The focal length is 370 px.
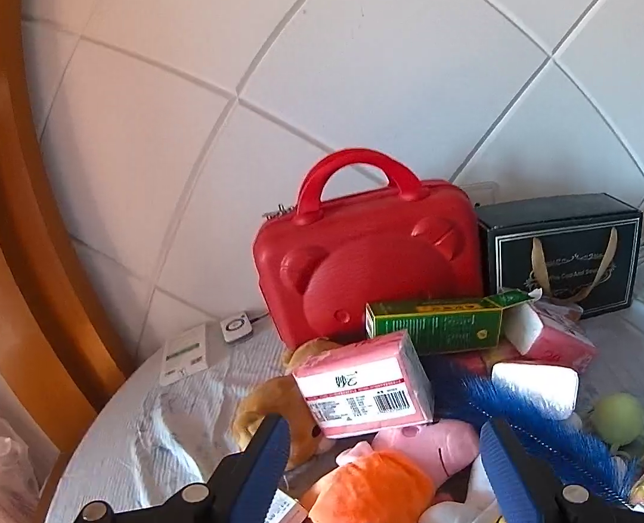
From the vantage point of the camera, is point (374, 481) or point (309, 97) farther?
point (309, 97)

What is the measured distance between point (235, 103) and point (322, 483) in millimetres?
601

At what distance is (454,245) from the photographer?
0.42m

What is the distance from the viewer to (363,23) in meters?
0.54

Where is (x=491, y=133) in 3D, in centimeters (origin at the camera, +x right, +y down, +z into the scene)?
(30.4, -25.4, 61.0)

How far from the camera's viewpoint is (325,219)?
442 millimetres

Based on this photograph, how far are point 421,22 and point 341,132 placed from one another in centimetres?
25.5

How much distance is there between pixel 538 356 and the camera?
36.0 cm

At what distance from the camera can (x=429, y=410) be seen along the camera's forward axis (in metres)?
0.31

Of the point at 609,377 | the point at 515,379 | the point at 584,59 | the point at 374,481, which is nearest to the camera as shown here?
the point at 374,481

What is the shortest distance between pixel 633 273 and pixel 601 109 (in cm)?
37.9

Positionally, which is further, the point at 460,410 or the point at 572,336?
the point at 572,336

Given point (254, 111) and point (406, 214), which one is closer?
point (406, 214)

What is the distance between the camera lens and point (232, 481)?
77 millimetres

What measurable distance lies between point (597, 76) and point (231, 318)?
0.93 m

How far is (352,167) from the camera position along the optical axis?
651 millimetres

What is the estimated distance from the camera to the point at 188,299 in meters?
0.76

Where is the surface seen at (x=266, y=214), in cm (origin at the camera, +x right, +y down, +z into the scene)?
(-10.5, -9.1, 68.7)

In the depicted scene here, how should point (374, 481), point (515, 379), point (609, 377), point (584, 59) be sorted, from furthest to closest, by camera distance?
point (584, 59) → point (609, 377) → point (515, 379) → point (374, 481)

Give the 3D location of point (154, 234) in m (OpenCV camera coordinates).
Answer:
(-0.345, -0.067, 0.701)

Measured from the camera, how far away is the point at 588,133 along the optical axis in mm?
584

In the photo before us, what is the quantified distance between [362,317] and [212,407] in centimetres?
28.8

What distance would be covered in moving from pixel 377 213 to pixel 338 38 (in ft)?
1.19
